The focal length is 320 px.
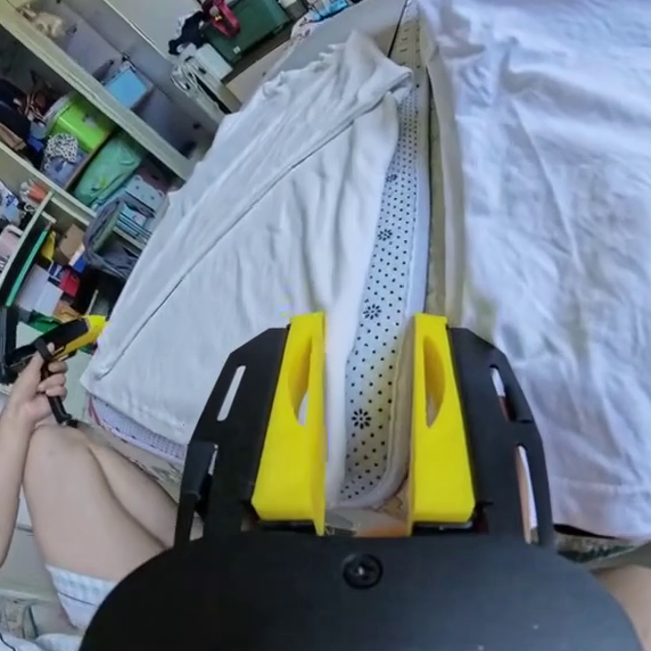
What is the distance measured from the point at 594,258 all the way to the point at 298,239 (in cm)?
26.3

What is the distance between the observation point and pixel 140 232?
251.7cm

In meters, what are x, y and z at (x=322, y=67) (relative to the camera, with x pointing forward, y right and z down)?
(0.641, -0.027, -0.615)

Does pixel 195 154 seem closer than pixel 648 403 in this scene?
No

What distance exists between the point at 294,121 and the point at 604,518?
65.1 centimetres

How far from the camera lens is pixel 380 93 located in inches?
14.47

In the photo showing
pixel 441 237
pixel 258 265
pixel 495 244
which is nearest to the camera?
pixel 495 244

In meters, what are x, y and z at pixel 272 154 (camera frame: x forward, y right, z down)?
(0.492, -0.093, -0.278)

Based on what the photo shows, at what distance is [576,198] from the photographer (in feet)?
0.480

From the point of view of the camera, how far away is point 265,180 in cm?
45.0

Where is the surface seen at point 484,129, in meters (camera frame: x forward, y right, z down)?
(0.218, 0.125, -0.164)

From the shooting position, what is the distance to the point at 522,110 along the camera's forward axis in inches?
7.77

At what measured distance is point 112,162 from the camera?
7.759 ft

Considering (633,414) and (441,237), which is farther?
(441,237)

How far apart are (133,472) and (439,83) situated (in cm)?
80.4

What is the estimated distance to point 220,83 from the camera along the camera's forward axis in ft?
6.753

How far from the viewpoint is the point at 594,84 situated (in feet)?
0.504

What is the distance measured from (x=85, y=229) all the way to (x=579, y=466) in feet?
10.331

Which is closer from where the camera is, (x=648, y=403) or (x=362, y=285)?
(x=648, y=403)

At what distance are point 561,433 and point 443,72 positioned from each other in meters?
0.326

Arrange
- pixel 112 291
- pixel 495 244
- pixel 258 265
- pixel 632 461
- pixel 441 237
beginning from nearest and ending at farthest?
pixel 632 461 < pixel 495 244 < pixel 441 237 < pixel 258 265 < pixel 112 291

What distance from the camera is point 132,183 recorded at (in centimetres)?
259.9

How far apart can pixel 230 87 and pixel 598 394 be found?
2728 millimetres
